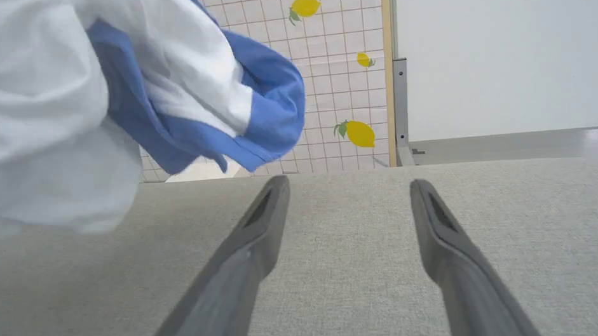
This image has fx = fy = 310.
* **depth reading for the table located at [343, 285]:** 249 millimetres
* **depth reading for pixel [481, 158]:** 1035 millimetres
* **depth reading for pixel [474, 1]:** 812 millimetres
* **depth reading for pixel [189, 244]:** 335 millimetres
